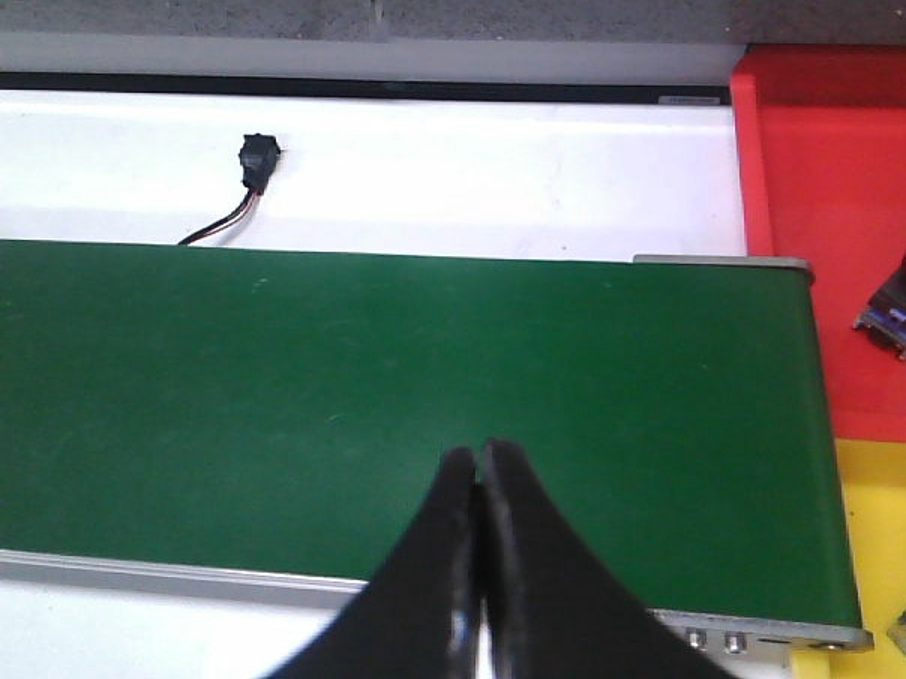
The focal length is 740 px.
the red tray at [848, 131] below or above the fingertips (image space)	above
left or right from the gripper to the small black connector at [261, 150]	left
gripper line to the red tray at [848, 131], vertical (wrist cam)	1.0 cm up
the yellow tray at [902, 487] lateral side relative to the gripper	right
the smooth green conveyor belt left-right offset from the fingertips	11.5 cm to the left
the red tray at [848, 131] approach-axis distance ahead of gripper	36.0 cm
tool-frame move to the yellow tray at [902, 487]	18.8 cm to the right / 12.5 cm down / 18.9 cm forward
